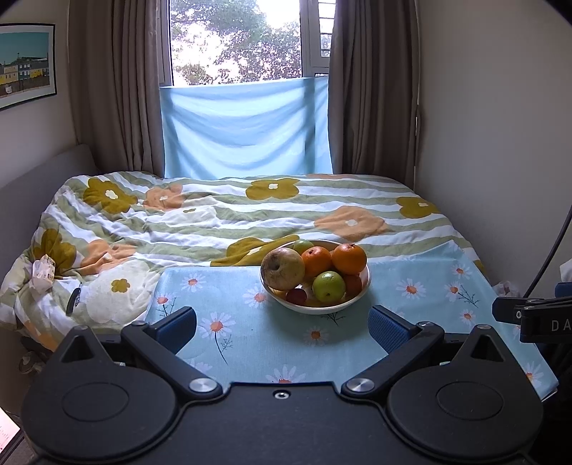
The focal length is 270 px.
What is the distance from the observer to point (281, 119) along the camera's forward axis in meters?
1.561

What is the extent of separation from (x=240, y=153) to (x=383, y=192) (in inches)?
37.07

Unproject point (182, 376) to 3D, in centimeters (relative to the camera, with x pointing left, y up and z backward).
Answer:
(2.7, -3.6, -6.4)

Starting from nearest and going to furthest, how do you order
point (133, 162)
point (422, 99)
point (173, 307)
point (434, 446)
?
point (434, 446)
point (173, 307)
point (422, 99)
point (133, 162)

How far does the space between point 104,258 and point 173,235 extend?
306 mm

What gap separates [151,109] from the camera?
1350mm

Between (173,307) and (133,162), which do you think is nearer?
(173,307)

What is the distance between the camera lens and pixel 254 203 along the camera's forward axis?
119.6cm

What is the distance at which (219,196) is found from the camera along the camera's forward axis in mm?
1239

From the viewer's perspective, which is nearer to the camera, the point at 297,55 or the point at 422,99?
the point at 422,99

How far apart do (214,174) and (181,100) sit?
56.2cm

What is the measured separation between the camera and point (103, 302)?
68.0 centimetres

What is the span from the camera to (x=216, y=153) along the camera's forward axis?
1.652 metres

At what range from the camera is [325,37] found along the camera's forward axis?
1.273 m

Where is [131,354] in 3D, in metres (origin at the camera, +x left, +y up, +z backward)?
(0.057, -0.040, -0.083)

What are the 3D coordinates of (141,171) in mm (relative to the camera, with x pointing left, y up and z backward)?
(921, 506, -1534)

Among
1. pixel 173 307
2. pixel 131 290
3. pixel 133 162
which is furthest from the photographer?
pixel 133 162

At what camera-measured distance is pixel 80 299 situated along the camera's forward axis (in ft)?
2.257

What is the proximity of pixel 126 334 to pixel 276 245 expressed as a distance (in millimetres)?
797

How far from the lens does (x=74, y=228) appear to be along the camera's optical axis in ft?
2.998

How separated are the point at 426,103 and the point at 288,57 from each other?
888 mm

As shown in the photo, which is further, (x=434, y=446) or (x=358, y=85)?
(x=358, y=85)

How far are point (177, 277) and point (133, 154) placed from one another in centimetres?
136.5
